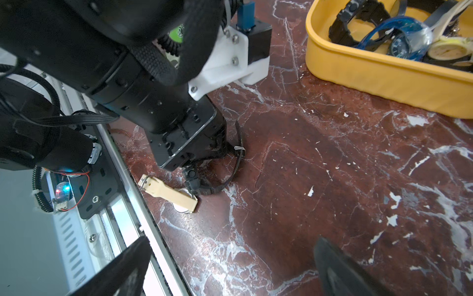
What lateral offset do the fingertips have to make up to be aligned with the yellow storage box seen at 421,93? -> 8.4 inches right
You're trying to reach the black watch seen at 368,10. Move left or right? -> Right
The yellow storage box is how far from the camera? -> 7.4 inches
Teleop check — nudging the hand 5 inches forward, would it still be short of the black watch seen at 368,10? Reply YES or NO. -> YES
